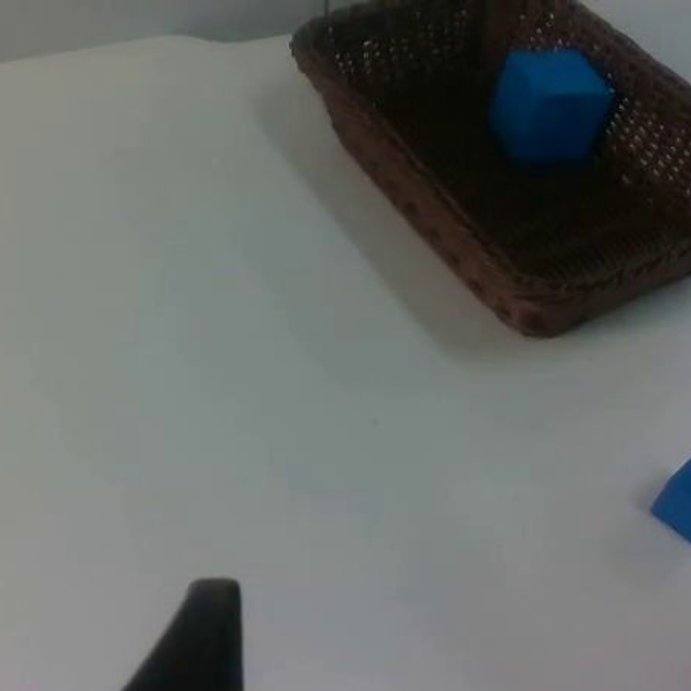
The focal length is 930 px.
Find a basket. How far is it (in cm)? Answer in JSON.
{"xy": [555, 245], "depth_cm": 56.6}
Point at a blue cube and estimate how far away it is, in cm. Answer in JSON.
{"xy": [552, 100], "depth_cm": 57.3}
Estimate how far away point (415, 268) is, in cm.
57.0
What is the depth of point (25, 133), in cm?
65.6
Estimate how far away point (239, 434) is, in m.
0.488
